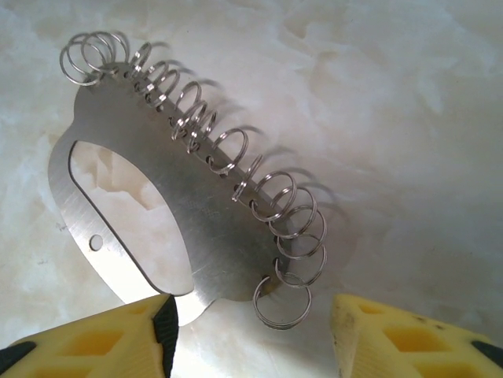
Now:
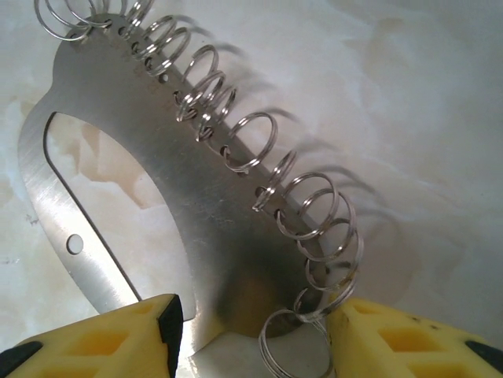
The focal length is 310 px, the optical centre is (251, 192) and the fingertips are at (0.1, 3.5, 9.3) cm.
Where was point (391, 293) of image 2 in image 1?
[343, 257]
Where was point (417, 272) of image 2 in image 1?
[360, 239]
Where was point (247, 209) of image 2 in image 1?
[229, 202]
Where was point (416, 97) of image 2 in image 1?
[350, 107]
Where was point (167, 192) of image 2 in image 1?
[166, 195]
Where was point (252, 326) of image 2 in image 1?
[238, 292]
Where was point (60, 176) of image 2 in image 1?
[82, 190]
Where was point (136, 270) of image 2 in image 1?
[145, 259]
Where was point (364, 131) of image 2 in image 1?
[313, 137]
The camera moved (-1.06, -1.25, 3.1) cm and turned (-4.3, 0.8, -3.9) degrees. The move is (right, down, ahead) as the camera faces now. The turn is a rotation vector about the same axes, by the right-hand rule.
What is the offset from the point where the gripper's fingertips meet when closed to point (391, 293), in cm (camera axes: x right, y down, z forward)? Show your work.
In image 1: (343, 257)
Lens distortion: small
With the camera's turn undone = (343, 257) rotated by (4.3, -0.8, 3.9) degrees = (333, 239)
Disparity in x = 333 - 391 = -58 px
Pixels from centre = 333 - 251 = 82 px
Depth = (focal length · move right - pixels from centre · move ahead) / disparity = (310 · (-1.06) - 82 · 3.1) / (-58) = (-328.6 - 254.2) / (-58) = -582.8 / (-58) = 10.0 cm
Right of the camera = (x - centre x) · depth / focal length = (391 - 251) · 10.0 / 310 = 4.5 cm
Down from the camera = (y - centre y) · depth / focal length = (293 - 192) · 10.0 / 310 = 3.3 cm
Offset = (right, down, depth) - fingertips = (4.5, 3.3, 10.0) - (0.1, 3.5, 9.3) = (4.4, -0.2, 0.7) cm
Between the fingers? maybe
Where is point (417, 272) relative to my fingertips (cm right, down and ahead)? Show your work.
In image 1: (360, 239)
Lens distortion: small
With the camera's turn undone = (360, 239) rotated by (4.3, -0.8, 3.9) degrees = (352, 222)
Disparity in x = 352 - 417 = -65 px
Pixels from centre = 352 - 251 = 101 px
Depth = (focal length · move right - pixels from centre · move ahead) / disparity = (310 · (-1.06) - 101 · 3.1) / (-65) = (-328.6 - 313.1) / (-65) = -641.7 / (-65) = 9.9 cm
Right of the camera = (x - centre x) · depth / focal length = (417 - 251) · 9.9 / 310 = 5.3 cm
Down from the camera = (y - centre y) · depth / focal length = (272 - 192) · 9.9 / 310 = 2.6 cm
Offset = (right, down, depth) - fingertips = (5.3, 2.6, 9.9) - (0.1, 3.5, 9.3) = (5.2, -0.9, 0.6) cm
Between the fingers? no
